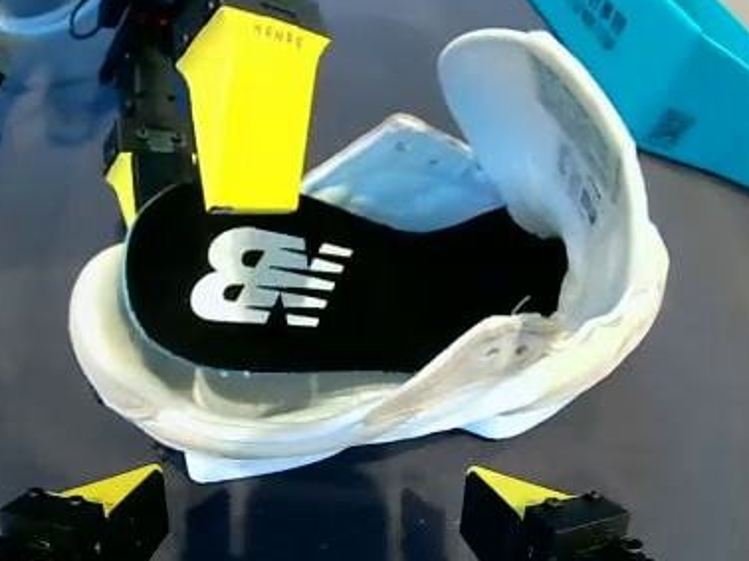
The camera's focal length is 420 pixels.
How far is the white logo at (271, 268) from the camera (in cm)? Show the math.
Physical span ≈ 2.8 cm
Opposite edges: (261, 321), (279, 234)
Span in the image = √((279 − 261)² + (321 − 234)²) = 89 px
Depth = focal length × physical span / span in the image = 420 × 2.8 / 89 = 13.2 cm
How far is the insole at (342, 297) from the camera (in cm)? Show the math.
Physical span ≈ 5.5 cm
Opposite edges: (336, 370), (349, 214)
Span in the image = √((349 − 336)² + (370 − 214)²) = 157 px
Depth = focal length × physical span / span in the image = 420 × 5.5 / 157 = 14.7 cm
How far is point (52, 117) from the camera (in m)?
0.29
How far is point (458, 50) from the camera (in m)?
0.09
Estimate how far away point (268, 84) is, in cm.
7.6
